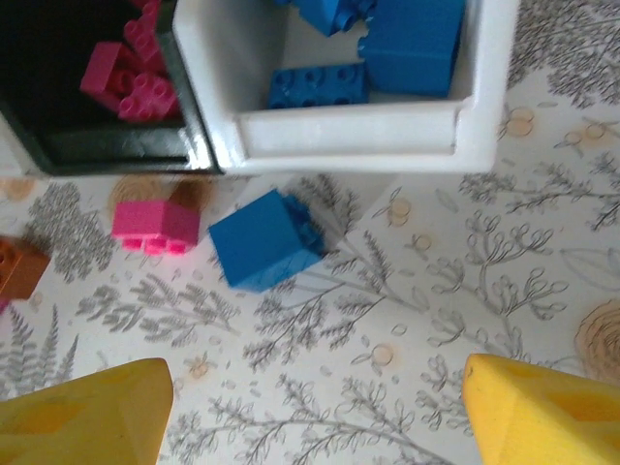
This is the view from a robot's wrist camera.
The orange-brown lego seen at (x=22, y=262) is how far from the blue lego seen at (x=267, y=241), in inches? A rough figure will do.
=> Close to 7 in.
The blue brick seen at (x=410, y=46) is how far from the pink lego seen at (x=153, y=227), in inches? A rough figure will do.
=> Close to 6 in.
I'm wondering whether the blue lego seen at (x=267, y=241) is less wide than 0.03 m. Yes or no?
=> no
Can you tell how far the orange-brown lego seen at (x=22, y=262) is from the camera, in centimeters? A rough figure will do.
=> It's roughly 23 cm from the lens.
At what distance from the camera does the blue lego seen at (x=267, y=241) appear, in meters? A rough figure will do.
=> 0.17 m.
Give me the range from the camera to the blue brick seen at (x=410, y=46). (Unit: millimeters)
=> Looks like 164 mm.
